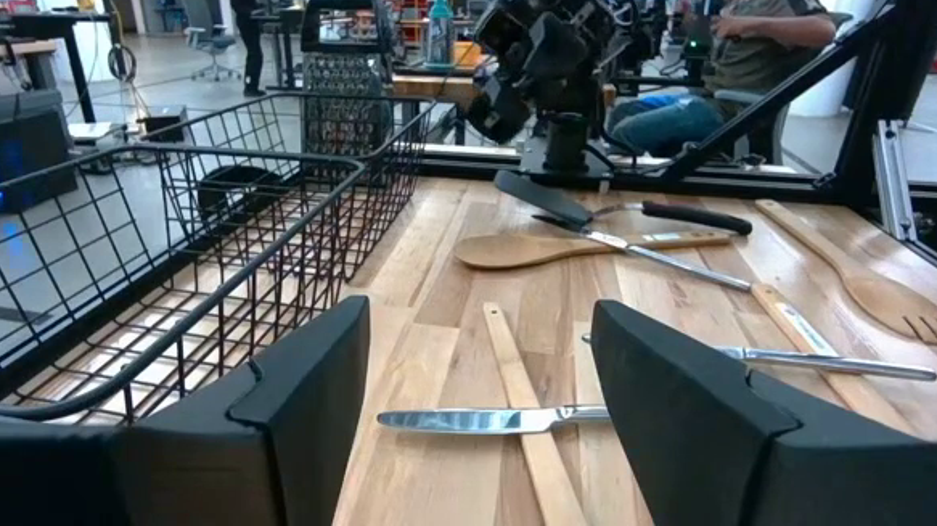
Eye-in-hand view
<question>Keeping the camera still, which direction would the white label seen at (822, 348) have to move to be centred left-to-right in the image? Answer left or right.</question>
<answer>left</answer>
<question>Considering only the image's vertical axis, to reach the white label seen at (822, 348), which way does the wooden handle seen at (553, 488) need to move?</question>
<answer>up</answer>
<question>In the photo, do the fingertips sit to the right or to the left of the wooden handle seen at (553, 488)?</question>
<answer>left</answer>
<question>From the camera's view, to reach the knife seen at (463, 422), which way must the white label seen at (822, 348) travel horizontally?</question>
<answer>left</answer>
